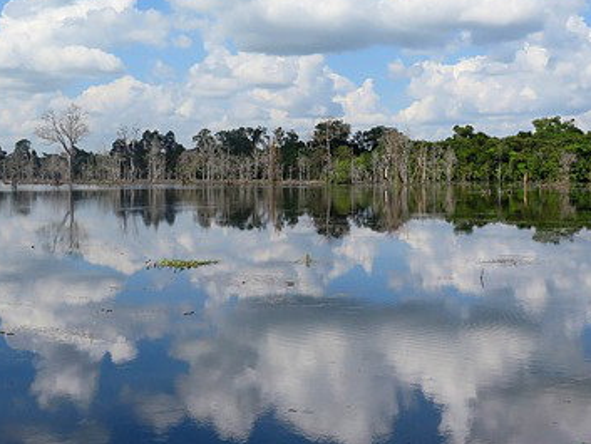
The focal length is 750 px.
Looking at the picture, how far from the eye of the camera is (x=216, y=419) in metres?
11.1

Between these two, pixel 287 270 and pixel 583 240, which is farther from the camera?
pixel 583 240

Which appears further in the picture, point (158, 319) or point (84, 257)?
point (84, 257)

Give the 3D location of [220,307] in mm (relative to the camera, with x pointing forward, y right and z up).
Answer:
(18846, -1862, -2120)

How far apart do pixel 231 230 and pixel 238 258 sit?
459 inches

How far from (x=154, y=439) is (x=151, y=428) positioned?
0.45 m

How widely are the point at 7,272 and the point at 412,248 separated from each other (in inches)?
601

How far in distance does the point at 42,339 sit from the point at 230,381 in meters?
5.04

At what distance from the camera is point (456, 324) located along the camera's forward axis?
16.7 m

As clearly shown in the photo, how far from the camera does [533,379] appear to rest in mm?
12677

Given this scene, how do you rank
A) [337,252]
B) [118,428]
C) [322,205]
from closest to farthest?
[118,428], [337,252], [322,205]

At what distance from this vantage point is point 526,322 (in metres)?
16.9

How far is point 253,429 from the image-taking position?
35.0ft

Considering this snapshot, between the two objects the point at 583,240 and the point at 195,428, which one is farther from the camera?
the point at 583,240

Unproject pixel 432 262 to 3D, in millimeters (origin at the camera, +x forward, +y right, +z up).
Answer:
(26603, 4898, -1434)

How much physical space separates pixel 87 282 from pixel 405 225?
2299 cm

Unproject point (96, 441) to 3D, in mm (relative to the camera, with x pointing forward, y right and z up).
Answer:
(10360, -2677, -2953)

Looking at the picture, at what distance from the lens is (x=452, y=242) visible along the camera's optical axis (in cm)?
3323

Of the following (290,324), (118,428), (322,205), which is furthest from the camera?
(322,205)

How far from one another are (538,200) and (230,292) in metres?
59.3

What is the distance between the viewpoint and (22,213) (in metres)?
52.9

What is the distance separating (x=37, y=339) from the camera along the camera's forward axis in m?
15.8

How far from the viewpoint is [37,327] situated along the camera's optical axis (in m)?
16.8
